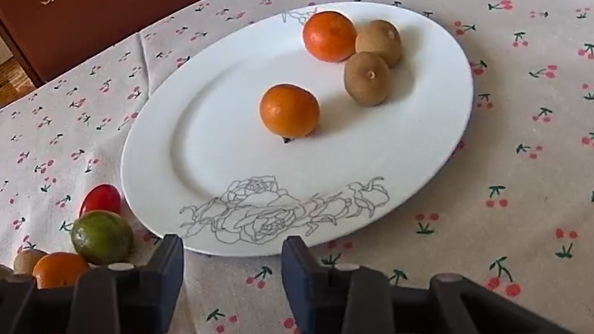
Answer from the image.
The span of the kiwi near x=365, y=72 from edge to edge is 2.4 cm.
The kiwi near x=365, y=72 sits 23.2 cm from the camera.
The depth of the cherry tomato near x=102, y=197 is 25.9 cm.
